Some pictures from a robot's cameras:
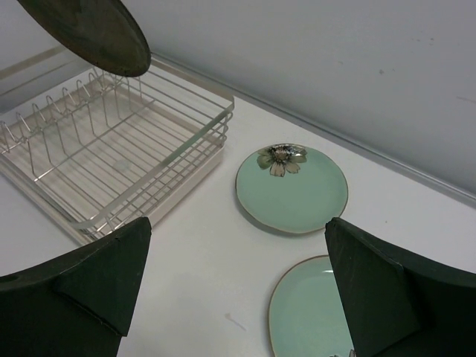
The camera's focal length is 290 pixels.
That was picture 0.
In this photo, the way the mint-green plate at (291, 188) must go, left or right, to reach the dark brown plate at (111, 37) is left.
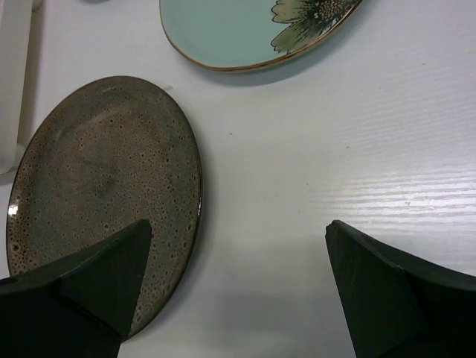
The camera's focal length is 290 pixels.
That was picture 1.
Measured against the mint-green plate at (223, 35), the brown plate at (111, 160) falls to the left in the image.
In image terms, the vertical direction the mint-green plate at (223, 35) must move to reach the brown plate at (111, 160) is down.
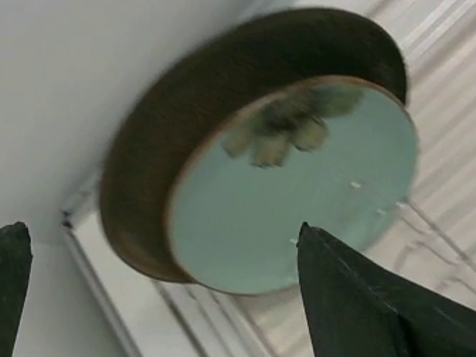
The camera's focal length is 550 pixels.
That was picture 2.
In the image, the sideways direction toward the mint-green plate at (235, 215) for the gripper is right.
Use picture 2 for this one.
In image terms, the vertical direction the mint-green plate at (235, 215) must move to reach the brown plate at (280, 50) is up.
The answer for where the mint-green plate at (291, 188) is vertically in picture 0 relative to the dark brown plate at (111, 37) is down.
